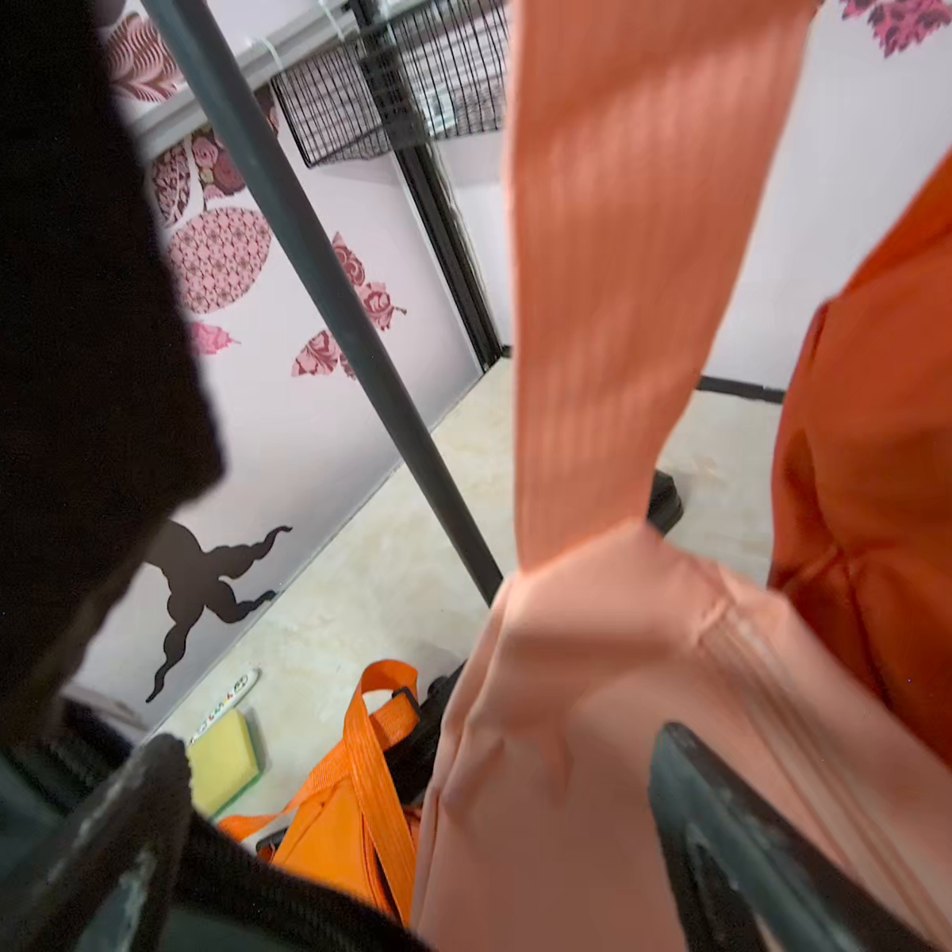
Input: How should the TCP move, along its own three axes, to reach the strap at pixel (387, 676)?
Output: left 29mm, down 263mm, forward 259mm
